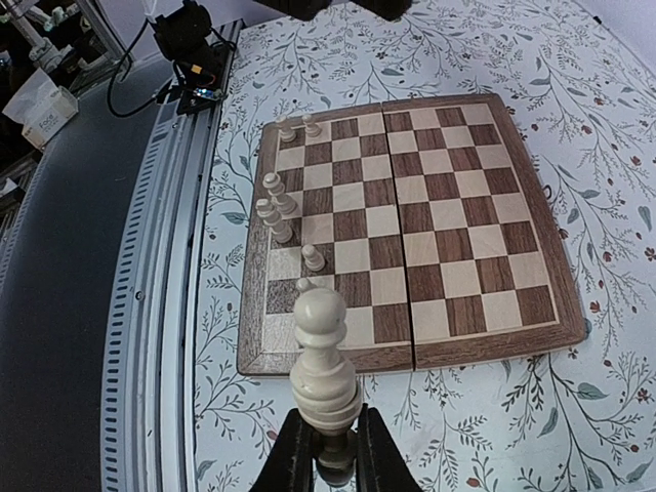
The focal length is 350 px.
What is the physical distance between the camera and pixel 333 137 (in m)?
0.365

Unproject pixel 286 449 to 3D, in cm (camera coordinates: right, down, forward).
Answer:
(-1.0, 4.6, 6.9)

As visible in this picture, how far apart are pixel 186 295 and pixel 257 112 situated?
26.7 centimetres

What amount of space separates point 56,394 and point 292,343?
1.088 feet

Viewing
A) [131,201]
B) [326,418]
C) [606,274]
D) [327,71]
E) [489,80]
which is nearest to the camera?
[326,418]

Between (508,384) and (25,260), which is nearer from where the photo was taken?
(508,384)

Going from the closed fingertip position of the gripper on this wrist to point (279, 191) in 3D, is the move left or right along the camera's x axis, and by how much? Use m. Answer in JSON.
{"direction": "left", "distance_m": 0.046}

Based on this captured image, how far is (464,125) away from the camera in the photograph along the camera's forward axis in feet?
1.109

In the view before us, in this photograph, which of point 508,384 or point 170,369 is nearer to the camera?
point 508,384

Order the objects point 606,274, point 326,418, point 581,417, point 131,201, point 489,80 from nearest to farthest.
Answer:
point 326,418 < point 581,417 < point 606,274 < point 489,80 < point 131,201

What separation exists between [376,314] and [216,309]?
15.9cm

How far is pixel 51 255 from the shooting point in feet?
1.399

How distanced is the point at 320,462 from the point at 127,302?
0.368 meters

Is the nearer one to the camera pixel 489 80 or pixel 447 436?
pixel 447 436

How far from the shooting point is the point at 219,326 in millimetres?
318

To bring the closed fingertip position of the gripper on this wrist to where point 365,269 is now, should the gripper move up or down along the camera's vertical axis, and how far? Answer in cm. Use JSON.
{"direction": "up", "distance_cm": 3.1}

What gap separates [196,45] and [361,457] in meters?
0.581

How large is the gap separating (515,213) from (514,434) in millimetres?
187

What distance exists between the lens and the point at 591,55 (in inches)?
15.48

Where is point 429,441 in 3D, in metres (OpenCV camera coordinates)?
(0.078, 0.154, 0.235)

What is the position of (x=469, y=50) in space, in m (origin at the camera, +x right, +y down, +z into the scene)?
(0.208, -0.287, 0.437)

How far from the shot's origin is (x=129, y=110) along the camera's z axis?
557 mm

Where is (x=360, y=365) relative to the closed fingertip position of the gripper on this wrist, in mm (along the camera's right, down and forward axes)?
(21, 39, 158)

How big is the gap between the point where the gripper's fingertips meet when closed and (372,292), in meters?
0.186

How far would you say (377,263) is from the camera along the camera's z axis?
0.941 feet

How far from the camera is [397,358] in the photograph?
248 millimetres

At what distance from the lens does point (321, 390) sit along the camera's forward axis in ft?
0.238
